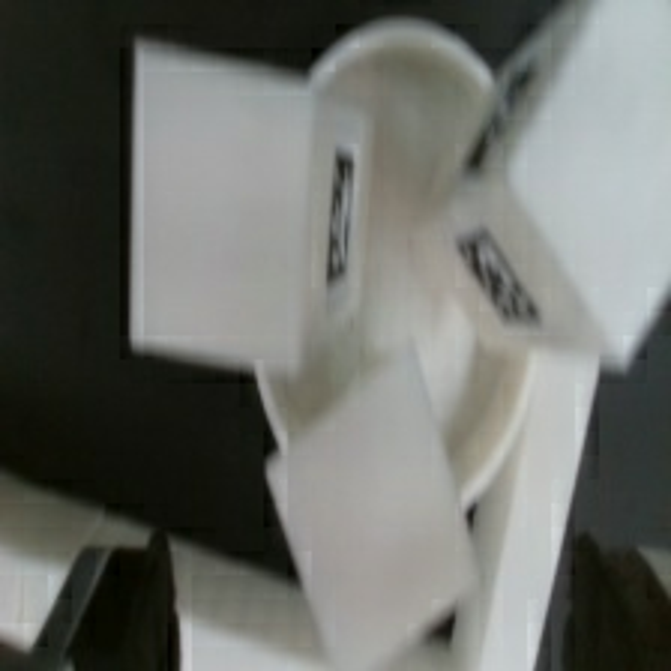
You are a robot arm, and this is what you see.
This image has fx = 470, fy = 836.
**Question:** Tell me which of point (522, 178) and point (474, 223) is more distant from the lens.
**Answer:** Point (474, 223).

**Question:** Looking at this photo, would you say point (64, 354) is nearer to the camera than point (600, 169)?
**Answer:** No.

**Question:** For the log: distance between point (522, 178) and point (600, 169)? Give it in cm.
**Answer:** Roughly 1.5 cm.

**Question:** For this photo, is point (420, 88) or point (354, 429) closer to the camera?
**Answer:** Point (354, 429).

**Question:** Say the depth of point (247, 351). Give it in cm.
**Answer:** Roughly 9.8 cm.

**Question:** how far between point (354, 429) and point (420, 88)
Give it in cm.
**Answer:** Roughly 10.0 cm.

